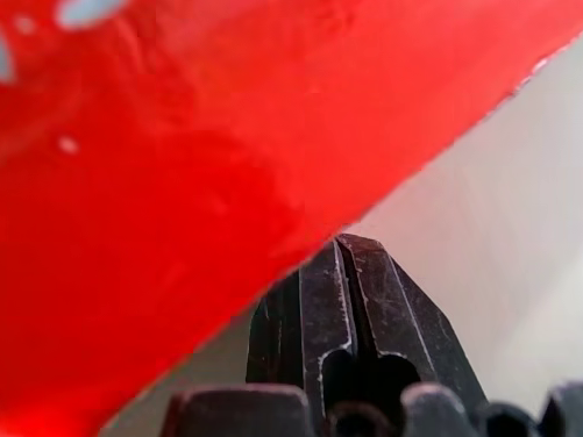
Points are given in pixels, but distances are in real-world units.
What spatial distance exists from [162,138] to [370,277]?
3.7 centimetres

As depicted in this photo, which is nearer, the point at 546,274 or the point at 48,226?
the point at 48,226

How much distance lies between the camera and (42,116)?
0.240 ft

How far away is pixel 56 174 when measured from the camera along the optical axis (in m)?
0.051

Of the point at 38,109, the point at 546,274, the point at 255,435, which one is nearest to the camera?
the point at 255,435

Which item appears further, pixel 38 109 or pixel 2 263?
pixel 38 109

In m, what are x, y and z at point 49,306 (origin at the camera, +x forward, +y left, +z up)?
(0.053, 0.028, -0.010)

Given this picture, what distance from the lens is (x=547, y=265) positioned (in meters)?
0.105

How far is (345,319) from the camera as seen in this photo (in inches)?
2.51

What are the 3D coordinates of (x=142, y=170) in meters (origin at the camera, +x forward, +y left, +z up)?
(0.055, 0.018, 0.006)

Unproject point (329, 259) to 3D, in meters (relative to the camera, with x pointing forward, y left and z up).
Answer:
(0.074, -0.006, -0.007)

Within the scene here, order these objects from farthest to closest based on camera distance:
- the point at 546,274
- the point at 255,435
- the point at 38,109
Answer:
1. the point at 546,274
2. the point at 38,109
3. the point at 255,435

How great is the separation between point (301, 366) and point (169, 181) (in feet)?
0.092

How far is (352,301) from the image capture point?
6.9 centimetres

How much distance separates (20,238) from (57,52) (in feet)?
0.128

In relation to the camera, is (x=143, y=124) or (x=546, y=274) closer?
(x=143, y=124)

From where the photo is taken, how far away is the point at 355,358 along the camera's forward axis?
6.2 cm

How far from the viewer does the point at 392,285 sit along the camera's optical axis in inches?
2.78

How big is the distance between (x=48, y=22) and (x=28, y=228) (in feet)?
0.075

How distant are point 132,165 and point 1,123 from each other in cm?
1.4

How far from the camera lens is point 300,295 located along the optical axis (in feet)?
0.220

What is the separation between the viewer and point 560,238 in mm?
108

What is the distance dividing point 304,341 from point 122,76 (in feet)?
0.129
